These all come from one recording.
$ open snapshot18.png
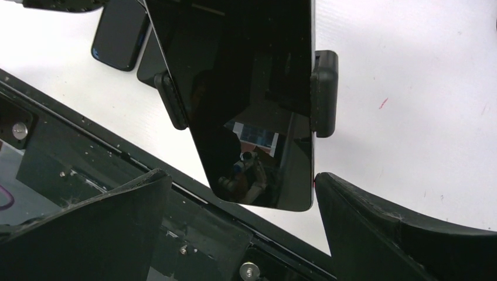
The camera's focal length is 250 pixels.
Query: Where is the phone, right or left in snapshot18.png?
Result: left
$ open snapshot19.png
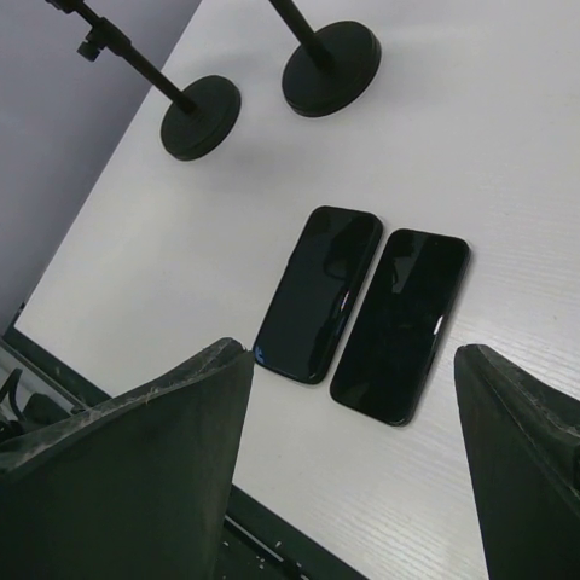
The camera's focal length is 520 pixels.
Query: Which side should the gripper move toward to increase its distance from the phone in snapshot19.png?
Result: left
